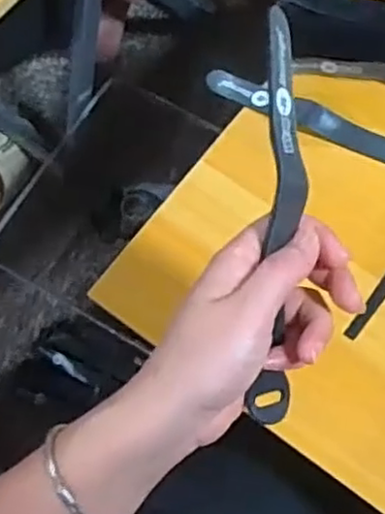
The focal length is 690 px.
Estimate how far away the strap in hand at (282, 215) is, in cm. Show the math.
Opposite edges: (287, 18), (264, 426)
Actual span ≈ 19.6 cm
Span in pixels = √((287 − 264)² + (426 − 18)²) = 409 px
Depth = focal length × actual span / span in pixels = 690 × 19.6 / 409 = 33.1 cm
